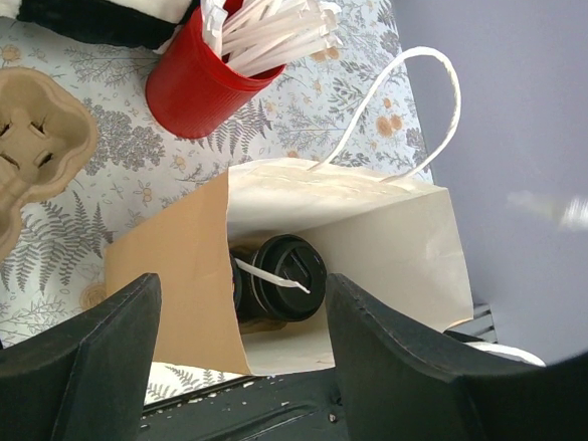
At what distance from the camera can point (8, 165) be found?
34.1cm

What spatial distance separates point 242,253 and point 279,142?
228 mm

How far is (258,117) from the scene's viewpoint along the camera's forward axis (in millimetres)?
617

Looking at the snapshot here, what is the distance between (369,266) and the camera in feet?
1.42

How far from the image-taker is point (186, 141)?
53.5cm

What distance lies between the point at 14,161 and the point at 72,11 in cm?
15.0

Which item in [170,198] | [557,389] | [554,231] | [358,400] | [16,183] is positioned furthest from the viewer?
[554,231]

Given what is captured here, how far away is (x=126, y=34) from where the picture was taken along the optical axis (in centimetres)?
42.1

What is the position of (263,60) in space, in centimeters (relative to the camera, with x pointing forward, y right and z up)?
(45.8, -3.3, 17.0)

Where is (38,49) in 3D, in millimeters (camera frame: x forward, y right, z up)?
(444, -279, 187)

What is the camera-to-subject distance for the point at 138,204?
0.48 metres

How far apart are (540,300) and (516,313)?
0.164ft

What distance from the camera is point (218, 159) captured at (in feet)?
1.83

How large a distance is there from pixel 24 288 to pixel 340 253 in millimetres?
316

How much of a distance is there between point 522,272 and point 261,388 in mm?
551

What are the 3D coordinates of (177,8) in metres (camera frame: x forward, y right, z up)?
(0.418, -0.116, 0.210)

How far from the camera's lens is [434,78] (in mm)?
900

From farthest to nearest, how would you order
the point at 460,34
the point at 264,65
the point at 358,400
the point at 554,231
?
the point at 460,34, the point at 554,231, the point at 264,65, the point at 358,400

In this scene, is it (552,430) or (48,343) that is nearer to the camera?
(552,430)

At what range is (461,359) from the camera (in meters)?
0.08

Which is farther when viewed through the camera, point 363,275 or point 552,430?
point 363,275

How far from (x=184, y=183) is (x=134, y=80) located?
0.14 m

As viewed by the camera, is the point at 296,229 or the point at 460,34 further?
the point at 460,34
